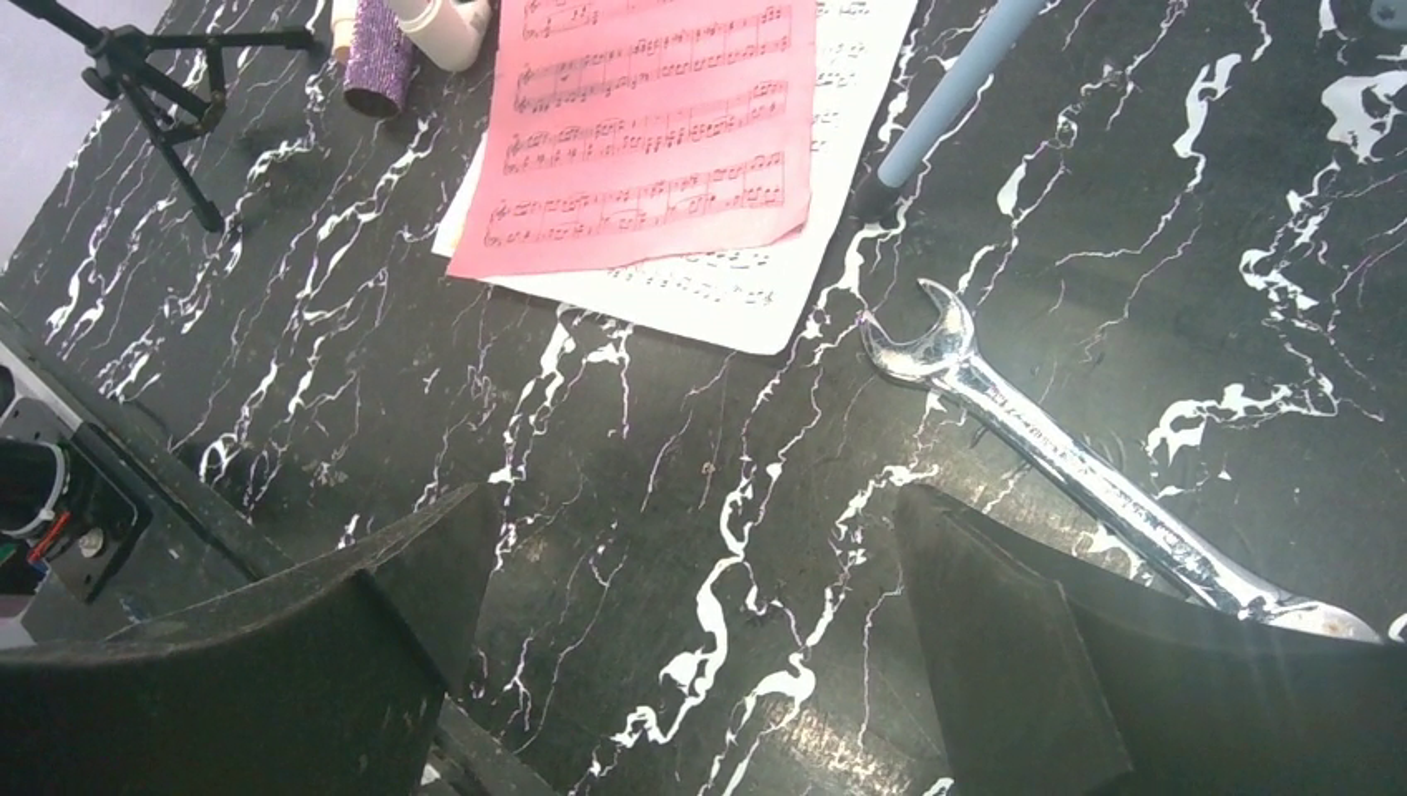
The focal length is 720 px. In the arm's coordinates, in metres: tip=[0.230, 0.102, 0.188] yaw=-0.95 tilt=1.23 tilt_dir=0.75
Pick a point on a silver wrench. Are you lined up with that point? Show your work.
Silver wrench: pixel (939, 360)
Going straight down, the gripper lands at: (841, 577)
Gap right in the image ~ 0.051 m
Gap up in the image ~ 0.088 m
Image right, in the arm's axes = (cos(yaw), sin(yaw)) = (cos(-0.95), sin(-0.95)) = (0.582, -0.813)
Image up, in the arm's axes = (-sin(yaw), cos(yaw)) = (0.813, 0.582)
Move = gap right * image right + gap up * image up = 0.051 * (0.582, -0.813) + 0.088 * (0.813, 0.582) = (0.101, 0.010) m
Target = tip + move = (0.230, 0.102) + (0.101, 0.010) = (0.331, 0.112) m
Length of the move = sqrt(0.101**2 + 0.010**2) = 0.101 m
Lined up (within 0.02 m)? 0.101 >= 0.02, so no
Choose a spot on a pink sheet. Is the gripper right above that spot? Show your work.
Pink sheet: pixel (647, 158)
Going straight down, the gripper lands at: (841, 577)
Gap right in the image ~ -0.089 m
Gap up in the image ~ 0.232 m
Image right, in the arm's axes = (cos(yaw), sin(yaw)) = (cos(-0.95), sin(-0.95)) = (0.582, -0.813)
Image up, in the arm's axes = (-sin(yaw), cos(yaw)) = (0.813, 0.582)
Move = gap right * image right + gap up * image up = -0.089 * (0.582, -0.813) + 0.232 * (0.813, 0.582) = (0.137, 0.207) m
Target = tip + move = (0.230, 0.102) + (0.137, 0.207) = (0.367, 0.309) m
Length of the move = sqrt(0.137**2 + 0.207**2) = 0.248 m
Lined up (within 0.02 m)? 0.248 >= 0.02, so no
